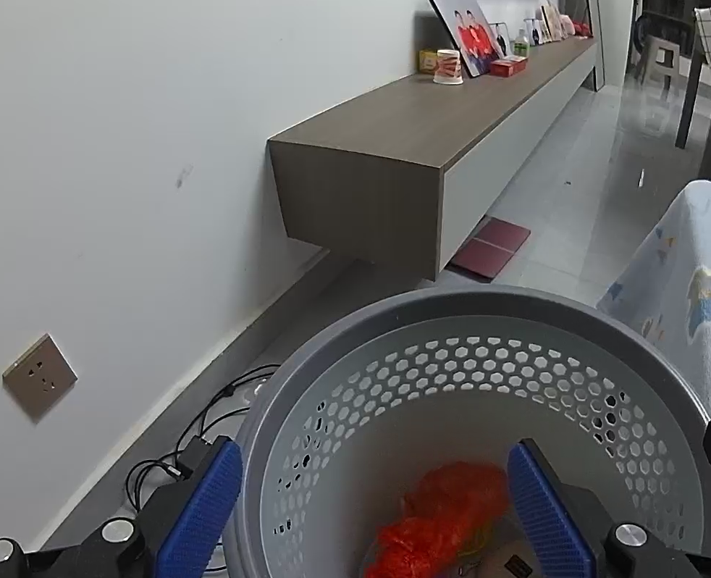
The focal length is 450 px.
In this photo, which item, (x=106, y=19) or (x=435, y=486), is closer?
(x=435, y=486)

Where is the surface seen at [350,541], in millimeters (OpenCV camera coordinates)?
(-6, 208, 326)

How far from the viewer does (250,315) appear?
822 millimetres

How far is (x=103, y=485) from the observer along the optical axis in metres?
0.57

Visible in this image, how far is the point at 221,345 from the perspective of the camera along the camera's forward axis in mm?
772

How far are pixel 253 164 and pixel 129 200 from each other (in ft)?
0.78

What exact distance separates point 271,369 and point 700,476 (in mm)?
753

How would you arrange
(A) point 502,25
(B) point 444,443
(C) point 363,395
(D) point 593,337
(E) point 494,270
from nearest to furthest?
(D) point 593,337, (C) point 363,395, (B) point 444,443, (E) point 494,270, (A) point 502,25

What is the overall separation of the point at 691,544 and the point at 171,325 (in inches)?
27.34

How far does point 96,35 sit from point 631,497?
0.70 meters

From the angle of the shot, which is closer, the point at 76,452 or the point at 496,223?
the point at 76,452

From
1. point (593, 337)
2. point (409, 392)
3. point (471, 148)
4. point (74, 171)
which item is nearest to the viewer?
point (593, 337)

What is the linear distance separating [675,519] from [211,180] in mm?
691

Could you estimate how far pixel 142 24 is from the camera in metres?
0.46

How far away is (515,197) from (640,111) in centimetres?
186.1

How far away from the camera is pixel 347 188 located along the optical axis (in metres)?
0.70

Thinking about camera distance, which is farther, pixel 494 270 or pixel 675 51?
pixel 675 51

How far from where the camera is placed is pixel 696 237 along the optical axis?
355 mm

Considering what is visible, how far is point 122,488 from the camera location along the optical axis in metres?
0.61

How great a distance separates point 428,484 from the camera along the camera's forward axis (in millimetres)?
364

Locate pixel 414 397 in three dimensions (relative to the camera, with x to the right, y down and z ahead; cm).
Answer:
(4.3, 7.9, 31.8)

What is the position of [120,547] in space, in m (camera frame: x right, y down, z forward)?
(-0.045, 0.047, 0.064)

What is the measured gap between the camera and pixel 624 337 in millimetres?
234
